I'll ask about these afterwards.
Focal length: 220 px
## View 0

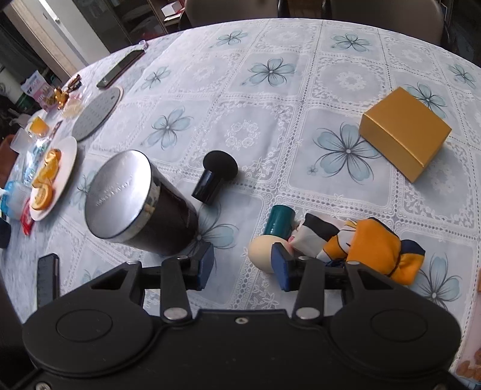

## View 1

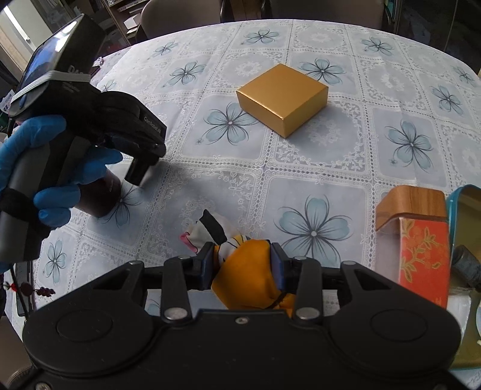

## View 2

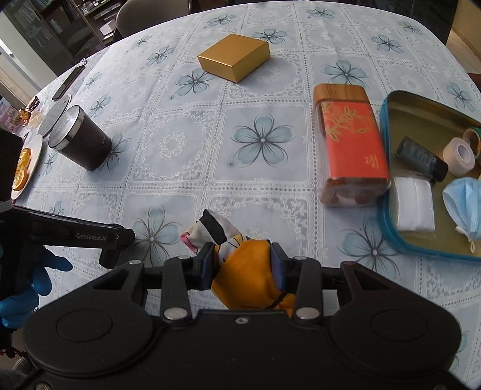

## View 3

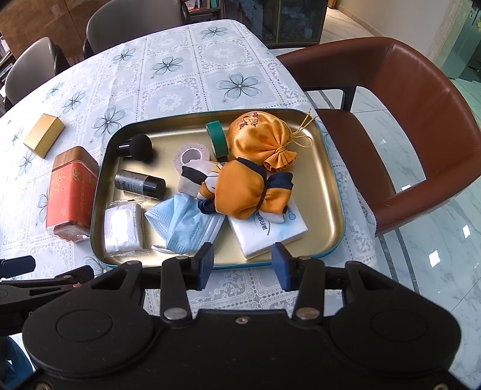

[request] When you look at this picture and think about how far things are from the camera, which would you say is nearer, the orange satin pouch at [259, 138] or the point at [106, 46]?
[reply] orange satin pouch at [259, 138]
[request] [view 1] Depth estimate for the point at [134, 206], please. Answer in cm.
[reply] 28.0
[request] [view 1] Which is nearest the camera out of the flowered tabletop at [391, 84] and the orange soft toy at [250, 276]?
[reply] orange soft toy
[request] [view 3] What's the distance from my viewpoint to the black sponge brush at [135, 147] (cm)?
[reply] 28.7
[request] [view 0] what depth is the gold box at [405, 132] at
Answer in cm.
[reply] 18.2
